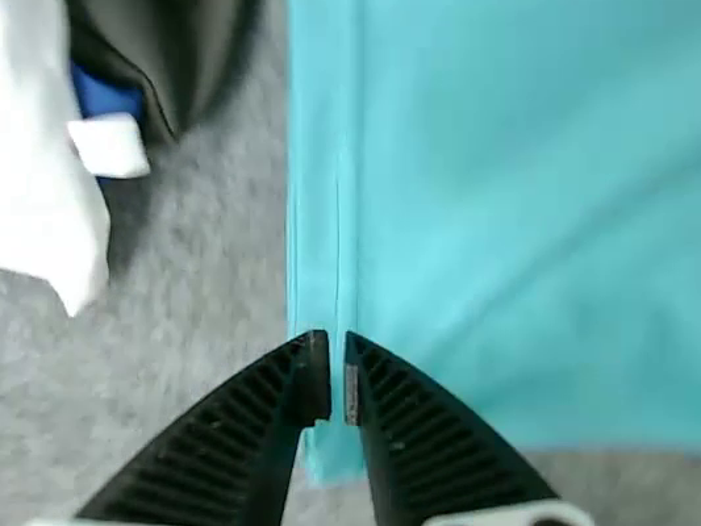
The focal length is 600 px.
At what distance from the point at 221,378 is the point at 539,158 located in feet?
0.42

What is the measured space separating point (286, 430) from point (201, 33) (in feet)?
0.35

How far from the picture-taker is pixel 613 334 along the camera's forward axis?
190mm

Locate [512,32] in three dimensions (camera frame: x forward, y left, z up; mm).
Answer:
(158, -43, 61)

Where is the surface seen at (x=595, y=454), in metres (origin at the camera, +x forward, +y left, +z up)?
(0.218, -0.089, -0.069)

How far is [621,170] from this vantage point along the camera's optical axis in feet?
0.56

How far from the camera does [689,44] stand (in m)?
0.16

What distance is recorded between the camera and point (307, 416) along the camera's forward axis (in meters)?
0.12

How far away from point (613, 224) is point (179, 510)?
147 mm

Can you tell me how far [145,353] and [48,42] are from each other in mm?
108

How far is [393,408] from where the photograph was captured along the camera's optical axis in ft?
0.35

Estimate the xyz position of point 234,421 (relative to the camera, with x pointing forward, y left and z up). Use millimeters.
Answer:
(101, 20, -27)

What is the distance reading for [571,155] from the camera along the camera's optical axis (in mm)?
170

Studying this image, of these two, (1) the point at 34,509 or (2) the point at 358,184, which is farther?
(1) the point at 34,509

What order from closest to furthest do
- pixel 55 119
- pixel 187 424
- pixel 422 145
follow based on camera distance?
pixel 187 424 → pixel 55 119 → pixel 422 145

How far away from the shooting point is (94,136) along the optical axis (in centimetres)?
14.5

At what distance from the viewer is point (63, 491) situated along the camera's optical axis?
0.23 m

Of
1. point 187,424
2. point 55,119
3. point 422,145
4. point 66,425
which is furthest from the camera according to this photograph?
point 66,425

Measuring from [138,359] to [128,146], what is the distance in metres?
0.09

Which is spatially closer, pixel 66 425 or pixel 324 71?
pixel 324 71

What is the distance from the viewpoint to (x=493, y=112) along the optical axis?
0.544 ft

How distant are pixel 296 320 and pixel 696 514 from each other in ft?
0.56

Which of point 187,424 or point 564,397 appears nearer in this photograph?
point 187,424
